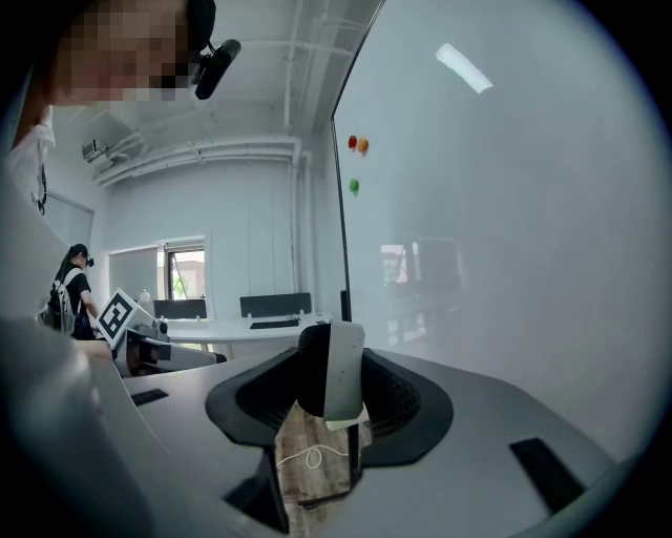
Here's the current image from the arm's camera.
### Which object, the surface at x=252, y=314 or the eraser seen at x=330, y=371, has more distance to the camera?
The surface at x=252, y=314

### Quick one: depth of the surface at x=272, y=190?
1.887 m

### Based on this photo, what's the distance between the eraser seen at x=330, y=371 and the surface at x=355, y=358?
0.018 m

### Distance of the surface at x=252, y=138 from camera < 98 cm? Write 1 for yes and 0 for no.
0

